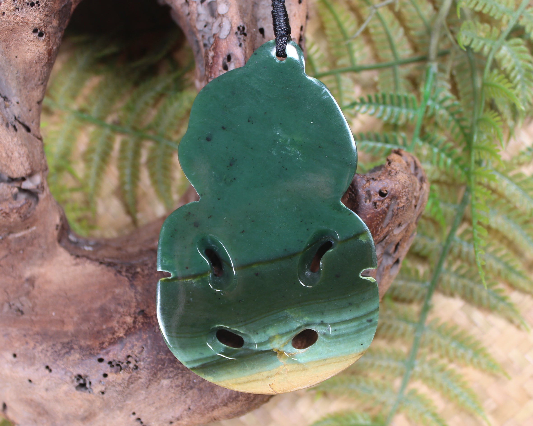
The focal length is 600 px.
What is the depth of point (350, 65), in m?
0.19
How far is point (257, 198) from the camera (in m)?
0.13
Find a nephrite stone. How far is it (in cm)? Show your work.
Location: (266, 235)
Edges: (266, 43), (266, 392)
Size in the image = 392 - 43 = 349 px
Actual size ≈ 7.8 cm
Depth = focal length * actual size / size in the image = 600 * 7.8 / 349 = 13.4 cm
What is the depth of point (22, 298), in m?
0.14
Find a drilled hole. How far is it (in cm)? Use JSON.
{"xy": [320, 255], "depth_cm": 13.9}
